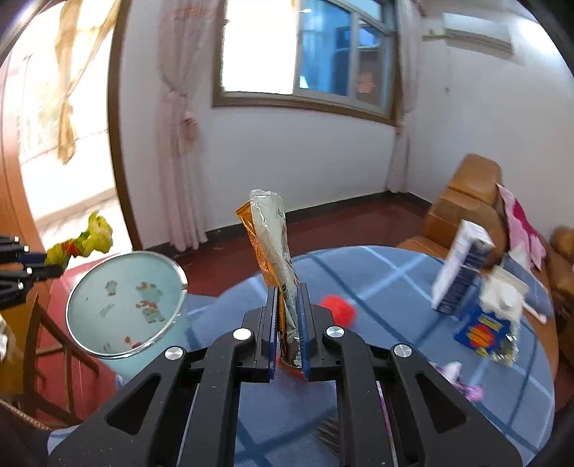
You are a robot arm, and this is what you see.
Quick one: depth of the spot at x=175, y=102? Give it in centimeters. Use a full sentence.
Along the camera's viewing axis, the spot at x=175, y=102 is 78.4 cm out.
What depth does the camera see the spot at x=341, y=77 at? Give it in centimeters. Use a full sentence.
In this image, the depth of the spot at x=341, y=77 is roughly 140.0 cm.
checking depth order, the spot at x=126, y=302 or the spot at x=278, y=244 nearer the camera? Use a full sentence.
Looking at the spot at x=126, y=302 and the spot at x=278, y=244, what sits nearer the lens is the spot at x=278, y=244.
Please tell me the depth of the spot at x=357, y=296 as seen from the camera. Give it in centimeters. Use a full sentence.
From the look of it, the spot at x=357, y=296 is 28.8 cm from the camera.
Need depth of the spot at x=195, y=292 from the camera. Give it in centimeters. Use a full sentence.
The photo places the spot at x=195, y=292 at a depth of 106.5 cm.
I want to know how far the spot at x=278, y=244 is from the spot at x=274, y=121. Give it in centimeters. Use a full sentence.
The spot at x=274, y=121 lies at a distance from the spot at x=278, y=244 of about 130.5 cm.
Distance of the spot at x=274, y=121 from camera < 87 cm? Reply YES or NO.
NO.
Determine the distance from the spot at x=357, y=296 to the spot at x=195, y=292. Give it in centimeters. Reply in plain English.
Straight-line distance, the spot at x=357, y=296 to the spot at x=195, y=292: 98.5 cm.
